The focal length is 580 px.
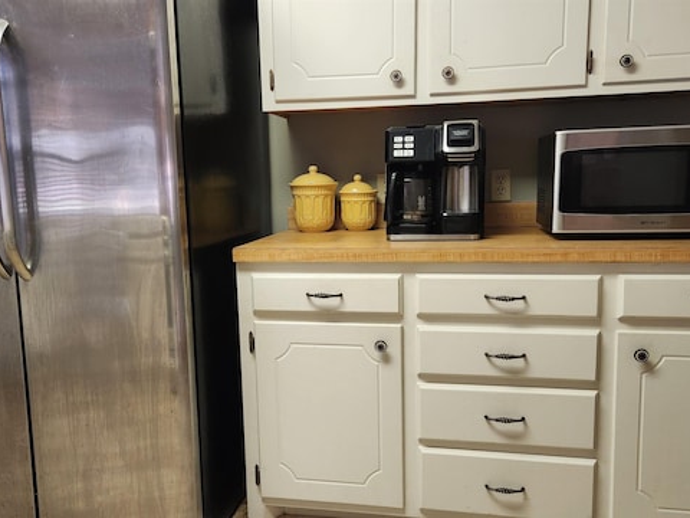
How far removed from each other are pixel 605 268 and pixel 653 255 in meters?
0.11

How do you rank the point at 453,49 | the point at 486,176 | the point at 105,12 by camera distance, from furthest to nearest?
the point at 486,176, the point at 453,49, the point at 105,12

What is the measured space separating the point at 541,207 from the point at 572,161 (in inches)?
9.8

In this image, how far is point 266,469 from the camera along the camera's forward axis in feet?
5.72

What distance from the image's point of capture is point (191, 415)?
1610mm

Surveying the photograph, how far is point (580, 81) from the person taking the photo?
1716mm

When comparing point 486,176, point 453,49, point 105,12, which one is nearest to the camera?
point 105,12

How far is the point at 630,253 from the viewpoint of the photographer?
4.88 feet

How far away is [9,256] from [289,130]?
3.51 ft

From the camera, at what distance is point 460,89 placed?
1780 millimetres

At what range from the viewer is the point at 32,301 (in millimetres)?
1617

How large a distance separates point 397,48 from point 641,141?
2.47 ft

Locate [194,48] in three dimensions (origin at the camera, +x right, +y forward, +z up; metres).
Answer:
(-0.42, 1.61, 0.59)

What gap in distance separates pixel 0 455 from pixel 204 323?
0.73 meters

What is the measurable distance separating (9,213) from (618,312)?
163cm

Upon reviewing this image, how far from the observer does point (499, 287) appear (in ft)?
5.08

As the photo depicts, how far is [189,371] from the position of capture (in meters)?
1.59

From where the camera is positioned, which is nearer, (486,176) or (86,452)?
(86,452)

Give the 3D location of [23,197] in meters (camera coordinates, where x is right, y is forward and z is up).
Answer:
(-0.87, 1.57, 0.17)

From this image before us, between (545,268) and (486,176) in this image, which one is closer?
(545,268)

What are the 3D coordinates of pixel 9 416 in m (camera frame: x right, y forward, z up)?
(-0.98, 1.68, -0.46)

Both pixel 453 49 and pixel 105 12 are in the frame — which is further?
pixel 453 49

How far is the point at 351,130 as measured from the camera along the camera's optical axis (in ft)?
7.14
